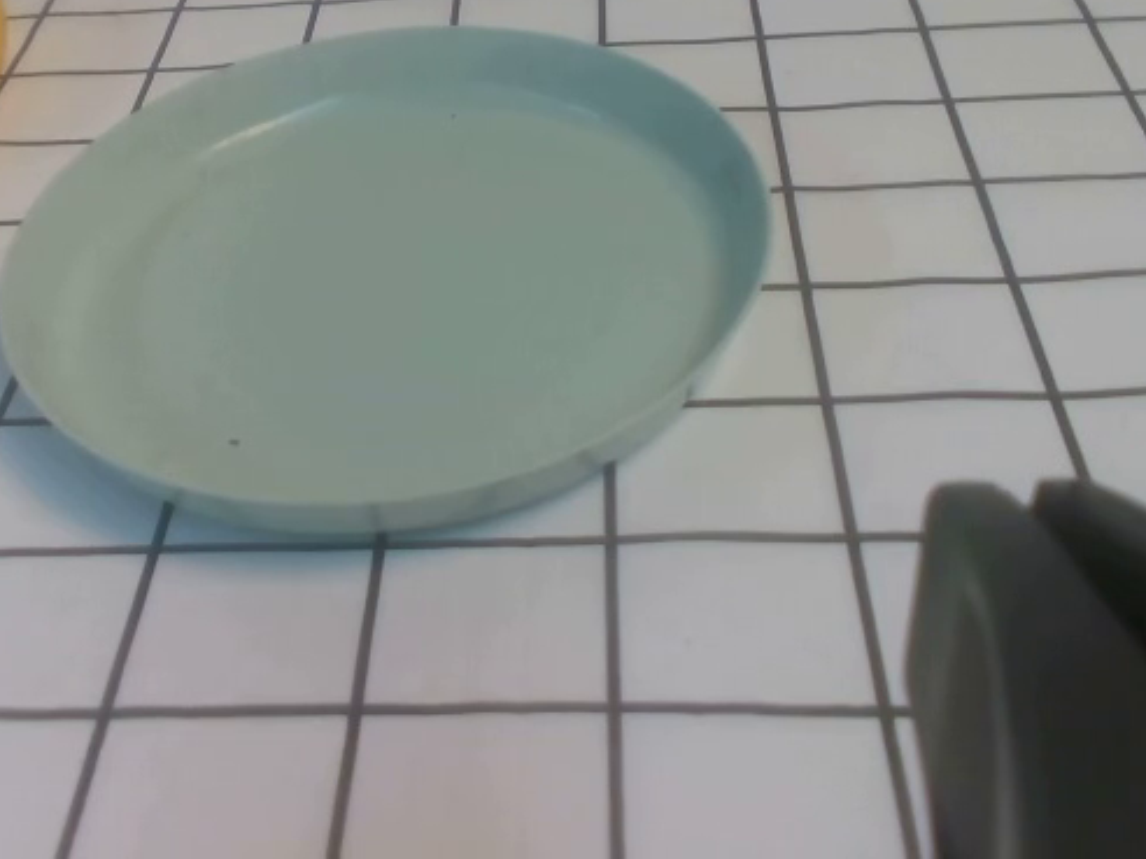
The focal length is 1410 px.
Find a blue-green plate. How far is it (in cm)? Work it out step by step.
Location: (671, 406)
Endpoints: (6, 350), (770, 215)
Apparent span = √((770 − 6)² + (350 − 215)²) = 776 px
Actual span ≈ 18.7 cm
Depth = focal length × actual span ÷ apparent span = 1410 × 18.7 ÷ 776 = 34.0 cm
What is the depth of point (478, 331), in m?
0.345
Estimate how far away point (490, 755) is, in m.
0.263
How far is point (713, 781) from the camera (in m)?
0.256
